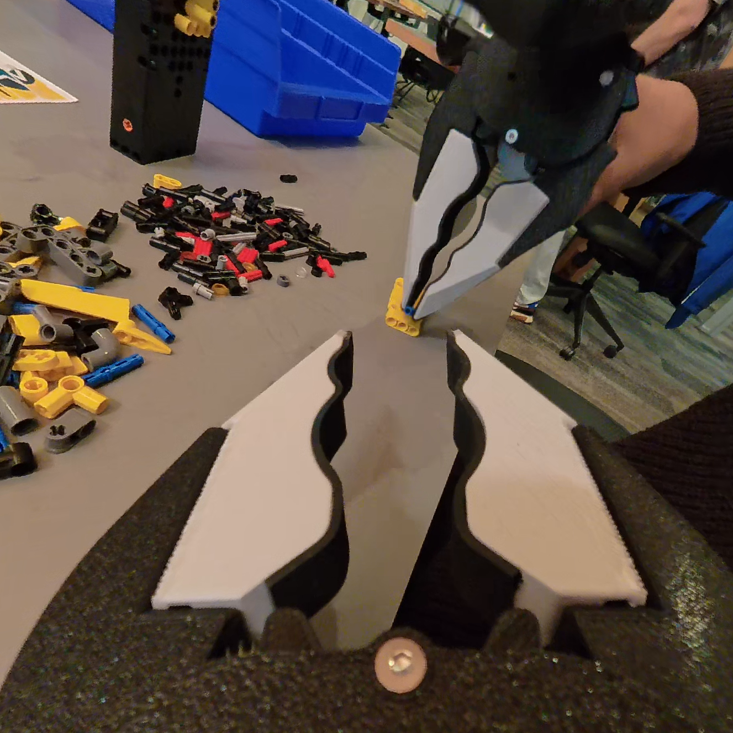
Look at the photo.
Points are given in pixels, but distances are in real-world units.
How far do you reckon pixel column 676, row 286 is from pixel column 17, row 485?
=> About 2209 mm.
Which is farther out, pixel column 374, row 102 or pixel column 676, row 286?
=> Pixel column 676, row 286.
Depth comparison between pixel column 393, row 293 and pixel column 17, row 485: which is farther?
=> Pixel column 393, row 293.
closer one? pixel column 32, row 177 / pixel column 240, row 581
=> Pixel column 240, row 581.
What's the distance from my viewpoint to pixel column 469, row 356?
=> About 117 mm.
Let me check the distance from pixel column 393, row 293 to pixel column 374, row 102.
=> About 311 mm.
Please compute the straight-line distance between pixel column 32, row 177 and pixel column 240, row 581.
=> About 283 mm.
